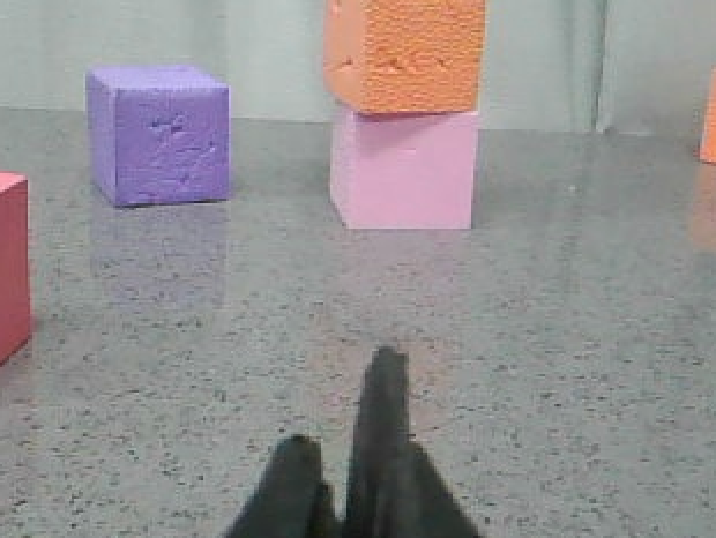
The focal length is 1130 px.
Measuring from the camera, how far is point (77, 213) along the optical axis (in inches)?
21.81

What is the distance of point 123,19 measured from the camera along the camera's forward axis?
0.755 meters

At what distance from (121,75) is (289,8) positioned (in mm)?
212

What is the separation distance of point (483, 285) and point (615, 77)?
1.126 ft

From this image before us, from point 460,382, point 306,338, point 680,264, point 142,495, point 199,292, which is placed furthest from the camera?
point 680,264

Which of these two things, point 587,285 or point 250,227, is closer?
point 587,285

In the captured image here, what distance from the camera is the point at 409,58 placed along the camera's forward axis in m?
0.523

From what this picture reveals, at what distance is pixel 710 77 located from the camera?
0.785 m

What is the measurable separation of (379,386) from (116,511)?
203mm

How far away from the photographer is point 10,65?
0.760m

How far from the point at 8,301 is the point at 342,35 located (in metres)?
0.227

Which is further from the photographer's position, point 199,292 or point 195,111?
point 195,111

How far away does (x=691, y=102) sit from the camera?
0.790 m

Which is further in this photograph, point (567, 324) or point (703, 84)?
point (703, 84)

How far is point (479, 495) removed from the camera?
1.069 feet

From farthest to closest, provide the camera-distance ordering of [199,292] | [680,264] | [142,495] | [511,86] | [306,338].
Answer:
[511,86]
[680,264]
[199,292]
[306,338]
[142,495]

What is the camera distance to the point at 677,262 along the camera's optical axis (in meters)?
0.535

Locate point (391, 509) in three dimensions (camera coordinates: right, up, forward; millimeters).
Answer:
(3, -20, 94)

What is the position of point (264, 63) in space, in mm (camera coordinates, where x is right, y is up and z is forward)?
(-64, 140, 770)

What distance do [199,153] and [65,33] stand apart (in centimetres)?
23.6

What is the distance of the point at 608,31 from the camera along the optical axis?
2.515 ft

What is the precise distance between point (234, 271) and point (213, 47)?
1.042 feet

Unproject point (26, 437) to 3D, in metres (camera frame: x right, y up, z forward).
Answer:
(-0.100, -0.051, 0.343)
